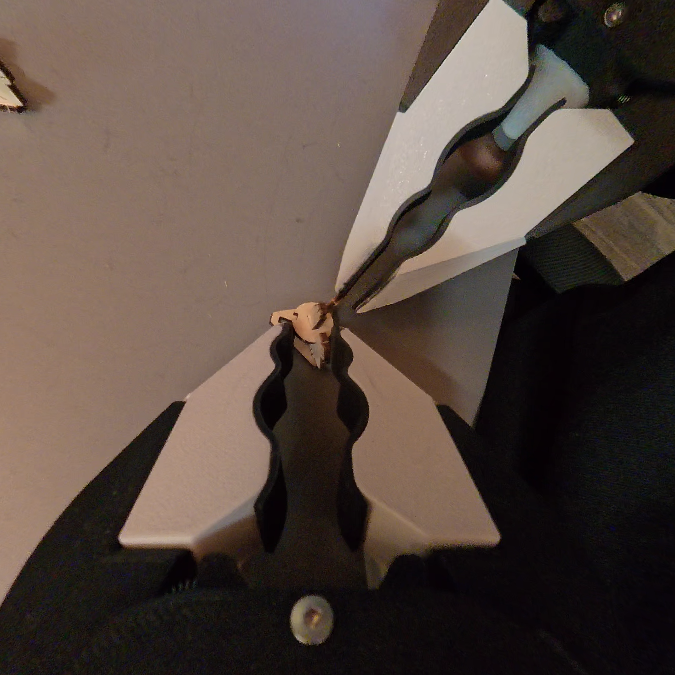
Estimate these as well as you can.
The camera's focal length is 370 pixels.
Input: Which is farther away in this picture, the point at (366, 487) or the point at (669, 138)?
Output: The point at (669, 138).
Input: Does the gap between the lens and the point at (413, 114) exceed 30 centimeters?
Output: Nope.
Input: Say whether the point at (407, 315) is located less than 10 centimeters from the camera that shot this.
Output: Nope.
Input: hey which is further back, the point at (408, 609) or the point at (561, 507)
Output: The point at (561, 507).
